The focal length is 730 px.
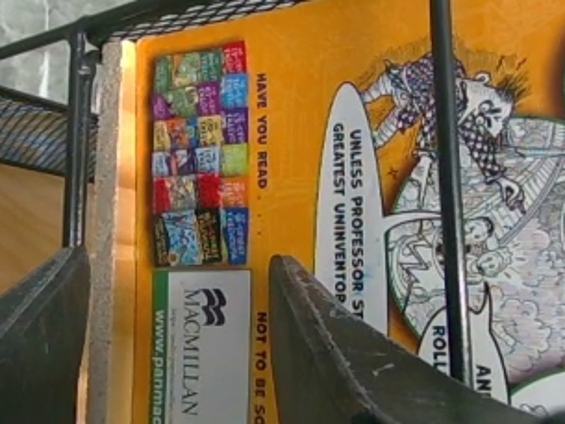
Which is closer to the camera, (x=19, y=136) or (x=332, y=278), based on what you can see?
(x=332, y=278)

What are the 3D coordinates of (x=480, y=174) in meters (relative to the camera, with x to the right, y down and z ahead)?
(0.031, -0.006, 0.117)

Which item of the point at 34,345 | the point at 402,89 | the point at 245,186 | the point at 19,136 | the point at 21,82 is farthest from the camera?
the point at 21,82

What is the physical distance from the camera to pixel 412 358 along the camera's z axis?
0.310 ft

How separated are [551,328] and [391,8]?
6.3 centimetres

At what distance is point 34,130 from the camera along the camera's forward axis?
273 millimetres

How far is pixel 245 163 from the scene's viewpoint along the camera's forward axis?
0.504ft

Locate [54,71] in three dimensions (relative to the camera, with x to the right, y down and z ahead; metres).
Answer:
(-0.120, -0.074, 0.370)

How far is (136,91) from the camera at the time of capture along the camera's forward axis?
0.568ft

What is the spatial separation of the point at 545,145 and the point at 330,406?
0.056 metres

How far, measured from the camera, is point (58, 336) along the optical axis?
117 mm

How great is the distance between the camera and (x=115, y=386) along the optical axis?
163 mm

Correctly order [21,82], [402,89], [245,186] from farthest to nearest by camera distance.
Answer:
[21,82], [245,186], [402,89]

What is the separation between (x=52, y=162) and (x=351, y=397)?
0.284m

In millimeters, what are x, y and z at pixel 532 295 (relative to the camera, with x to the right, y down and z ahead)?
(36, 12, 111)

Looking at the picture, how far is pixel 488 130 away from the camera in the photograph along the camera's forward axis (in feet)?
0.386

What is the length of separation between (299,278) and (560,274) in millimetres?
41

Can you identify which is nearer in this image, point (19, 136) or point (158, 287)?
point (158, 287)

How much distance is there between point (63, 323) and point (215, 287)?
0.041 metres

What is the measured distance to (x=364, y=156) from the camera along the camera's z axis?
0.443 feet

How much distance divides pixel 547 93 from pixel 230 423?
0.291 ft

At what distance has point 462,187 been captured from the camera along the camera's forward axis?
4.66 inches

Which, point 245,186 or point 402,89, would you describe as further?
point 245,186
